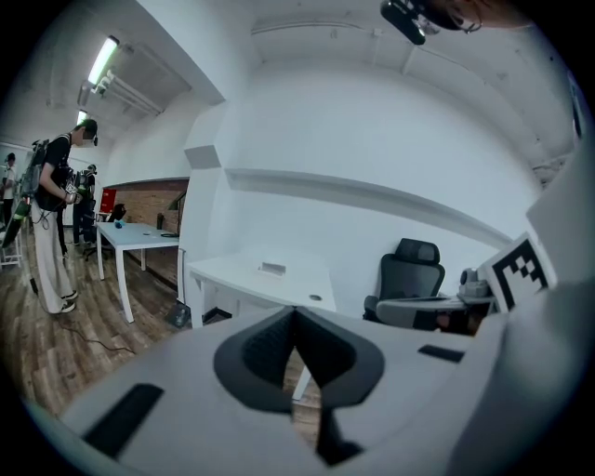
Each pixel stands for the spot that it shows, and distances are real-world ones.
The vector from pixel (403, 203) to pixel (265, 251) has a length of 1.28 m.
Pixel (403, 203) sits 1.02 m from the camera.
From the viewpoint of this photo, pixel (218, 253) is 1.24 m away.
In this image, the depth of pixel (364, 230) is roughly 1.08 m.
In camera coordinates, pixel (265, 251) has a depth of 1.21 m.
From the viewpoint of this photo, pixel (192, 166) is 1.12 m away.
